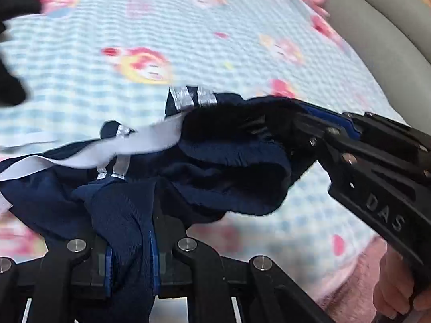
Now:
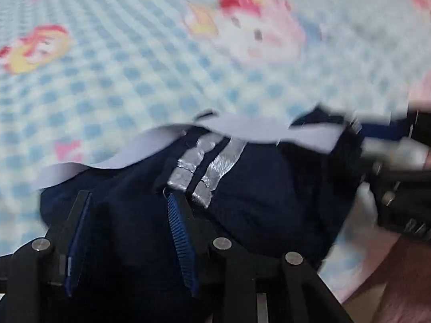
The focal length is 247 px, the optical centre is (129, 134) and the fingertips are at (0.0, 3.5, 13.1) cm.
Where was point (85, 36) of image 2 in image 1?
[184, 77]
